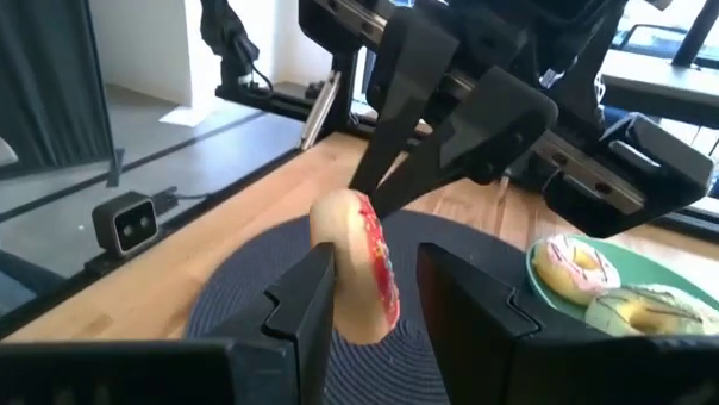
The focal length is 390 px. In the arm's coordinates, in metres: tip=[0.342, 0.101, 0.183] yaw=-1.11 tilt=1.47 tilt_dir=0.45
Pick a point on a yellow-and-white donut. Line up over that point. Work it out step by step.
Yellow-and-white donut: at (571, 267)
Going straight down, the gripper lands at: (381, 258)
Offset right in the picture ~ 0.232 m
Offset up in the picture ~ 0.218 m (as if seen from straight overhead; perspective puts the point's pixel below the landing spot)
Picture right, in the arm's axes = (cos(yaw), sin(yaw)) = (cos(-1.11), sin(-1.11)) = (0.445, -0.896)
Picture up, in the arm's axes = (-sin(yaw), cos(yaw)) = (0.896, 0.445)
Move = offset right * picture right + offset up * picture up = 0.232 * (0.445, -0.896) + 0.218 * (0.896, 0.445) = (0.299, -0.111) m
Goal = tip + move = (0.342, 0.101) + (0.299, -0.111) = (0.641, -0.010) m
Distance to move = sqrt(0.299**2 + (-0.111)**2) = 0.319 m
Already lined up (within 0.02 m)? 0.319 >= 0.02, so no
